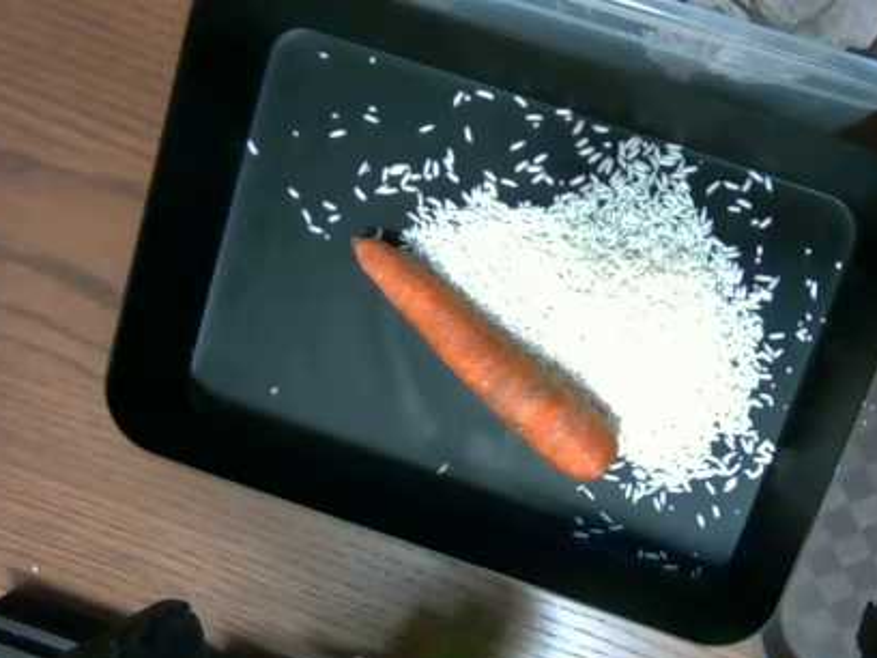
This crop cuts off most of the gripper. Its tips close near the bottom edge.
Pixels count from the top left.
In this image, the black tray near 252,315 sits on the gripper's left.
The distance from the fingertips to the carrot near 538,405 is 0.17 m.
